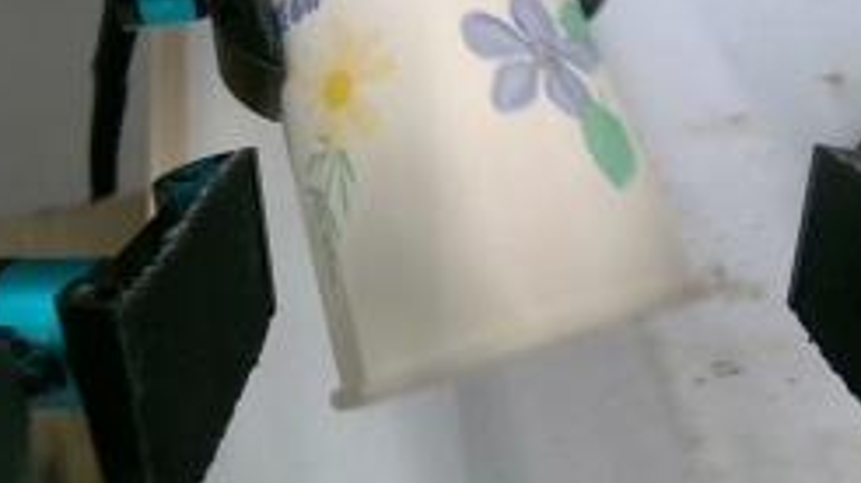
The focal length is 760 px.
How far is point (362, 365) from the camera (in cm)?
11.6
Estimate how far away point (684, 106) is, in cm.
29.8
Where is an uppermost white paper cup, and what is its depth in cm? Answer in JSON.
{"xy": [491, 232], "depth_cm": 11.0}
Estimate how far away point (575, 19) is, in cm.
13.1
